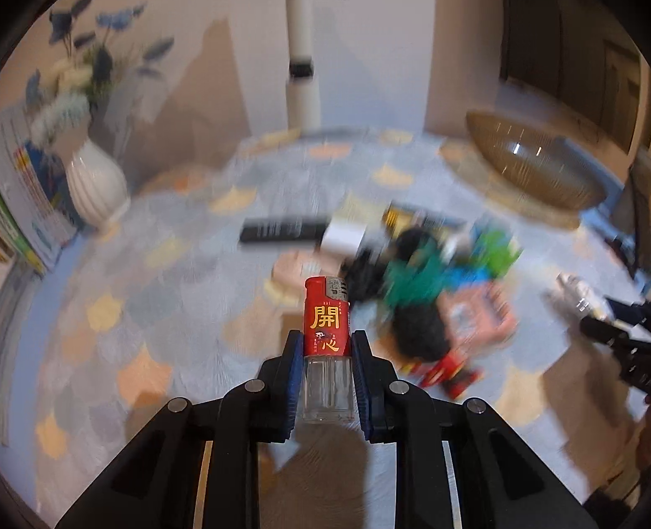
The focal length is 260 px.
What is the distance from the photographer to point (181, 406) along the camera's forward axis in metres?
0.059

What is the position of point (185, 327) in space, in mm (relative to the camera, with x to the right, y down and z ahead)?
(-102, 46, 163)

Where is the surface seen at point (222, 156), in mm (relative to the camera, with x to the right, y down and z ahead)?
(-146, -155, 321)

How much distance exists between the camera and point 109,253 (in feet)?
0.728

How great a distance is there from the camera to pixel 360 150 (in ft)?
1.035

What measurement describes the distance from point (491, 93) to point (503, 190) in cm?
30.0

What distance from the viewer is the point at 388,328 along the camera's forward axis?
6.38 inches

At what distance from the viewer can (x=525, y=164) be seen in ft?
0.692

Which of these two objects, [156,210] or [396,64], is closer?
[156,210]

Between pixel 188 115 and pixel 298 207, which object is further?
pixel 188 115

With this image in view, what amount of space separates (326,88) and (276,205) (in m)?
0.256

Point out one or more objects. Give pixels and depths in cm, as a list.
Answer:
- lighter (327, 323): 11.3 cm
- flat black remote (282, 229): 21.6 cm

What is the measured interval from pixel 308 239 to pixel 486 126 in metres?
0.365

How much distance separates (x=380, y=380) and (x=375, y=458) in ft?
0.229

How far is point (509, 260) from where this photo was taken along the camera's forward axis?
170 millimetres

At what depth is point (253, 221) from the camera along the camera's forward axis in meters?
0.241

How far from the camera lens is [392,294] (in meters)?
0.157

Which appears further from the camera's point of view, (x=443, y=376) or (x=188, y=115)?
(x=188, y=115)
